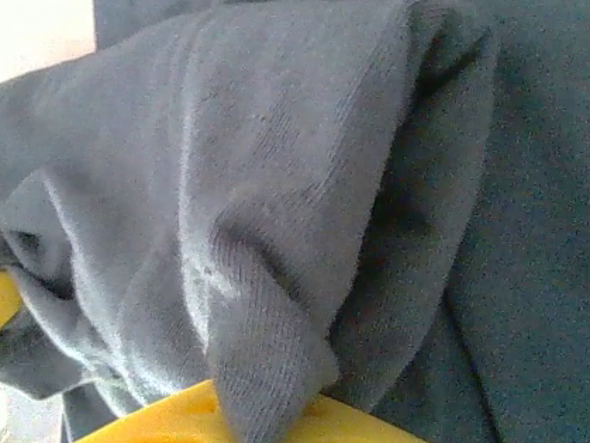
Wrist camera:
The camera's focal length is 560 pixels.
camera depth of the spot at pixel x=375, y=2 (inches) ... 4.0
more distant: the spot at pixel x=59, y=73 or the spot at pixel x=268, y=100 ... spot at pixel x=59, y=73
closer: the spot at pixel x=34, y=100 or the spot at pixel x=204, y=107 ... spot at pixel x=204, y=107
